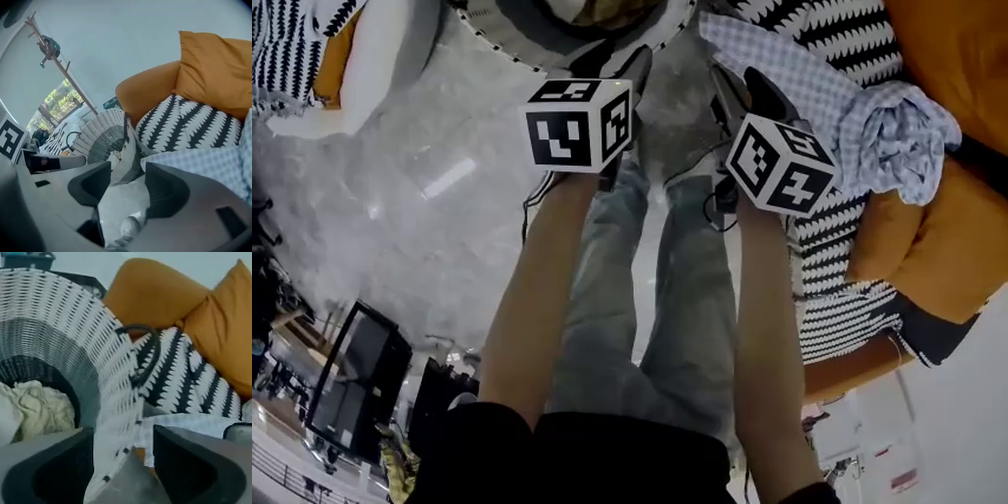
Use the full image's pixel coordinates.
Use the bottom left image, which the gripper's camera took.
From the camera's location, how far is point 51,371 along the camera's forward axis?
1.594ft

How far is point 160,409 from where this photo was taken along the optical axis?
30.9 cm

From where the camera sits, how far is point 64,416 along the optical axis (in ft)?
1.54

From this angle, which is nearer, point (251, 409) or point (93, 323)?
point (93, 323)

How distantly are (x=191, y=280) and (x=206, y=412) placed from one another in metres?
0.37

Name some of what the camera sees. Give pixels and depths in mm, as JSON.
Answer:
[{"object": "basket", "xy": [44, 309], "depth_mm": 356}]

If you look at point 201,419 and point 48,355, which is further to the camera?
point 48,355

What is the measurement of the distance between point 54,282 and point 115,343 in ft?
0.73

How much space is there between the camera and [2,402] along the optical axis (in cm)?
34.4

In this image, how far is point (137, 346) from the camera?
1.150 ft

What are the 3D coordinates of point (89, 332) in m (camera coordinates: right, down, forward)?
(-0.086, -0.107, 0.349)

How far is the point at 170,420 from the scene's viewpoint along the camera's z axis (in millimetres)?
299

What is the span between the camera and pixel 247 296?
1.280 ft

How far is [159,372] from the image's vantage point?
343 mm

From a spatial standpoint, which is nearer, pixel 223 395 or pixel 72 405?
pixel 223 395

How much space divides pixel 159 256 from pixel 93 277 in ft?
1.79

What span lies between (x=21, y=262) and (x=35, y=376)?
52.8cm

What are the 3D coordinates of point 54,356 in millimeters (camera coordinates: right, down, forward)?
(-219, -60, 445)
